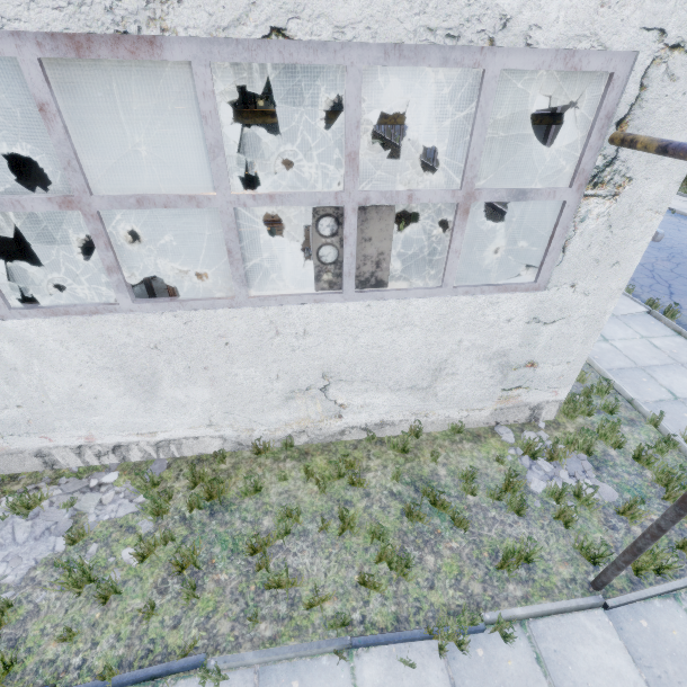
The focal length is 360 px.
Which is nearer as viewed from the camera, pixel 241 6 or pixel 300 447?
pixel 241 6

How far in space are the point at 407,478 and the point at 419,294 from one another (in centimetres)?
288

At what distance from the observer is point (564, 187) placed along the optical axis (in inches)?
163

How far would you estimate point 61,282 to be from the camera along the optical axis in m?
4.29

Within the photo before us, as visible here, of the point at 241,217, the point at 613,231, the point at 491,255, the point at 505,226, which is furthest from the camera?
the point at 241,217

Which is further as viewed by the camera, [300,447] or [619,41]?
[300,447]

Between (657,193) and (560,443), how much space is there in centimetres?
389

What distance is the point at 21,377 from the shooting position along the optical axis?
180 inches

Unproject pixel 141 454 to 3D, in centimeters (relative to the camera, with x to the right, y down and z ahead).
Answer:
(-319, 176, 569)

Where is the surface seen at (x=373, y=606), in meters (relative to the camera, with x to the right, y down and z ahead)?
(0.36, 3.11, 4.19)

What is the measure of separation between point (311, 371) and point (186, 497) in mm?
2636

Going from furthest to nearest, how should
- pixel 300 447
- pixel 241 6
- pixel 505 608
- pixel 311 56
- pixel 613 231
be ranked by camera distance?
pixel 300 447
pixel 613 231
pixel 505 608
pixel 311 56
pixel 241 6

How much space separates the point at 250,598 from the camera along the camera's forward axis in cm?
424

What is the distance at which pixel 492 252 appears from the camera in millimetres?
5446

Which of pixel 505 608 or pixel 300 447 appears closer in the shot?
pixel 505 608

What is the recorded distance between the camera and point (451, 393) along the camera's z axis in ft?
19.0

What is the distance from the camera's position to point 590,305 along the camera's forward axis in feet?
16.8

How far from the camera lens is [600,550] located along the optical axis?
4.73m

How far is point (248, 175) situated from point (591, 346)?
15796mm

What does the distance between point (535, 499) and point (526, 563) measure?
1019 mm

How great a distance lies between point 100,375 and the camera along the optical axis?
472cm

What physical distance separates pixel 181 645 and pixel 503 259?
6.26m

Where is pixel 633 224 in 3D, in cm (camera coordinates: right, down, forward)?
(357, -146, 444)
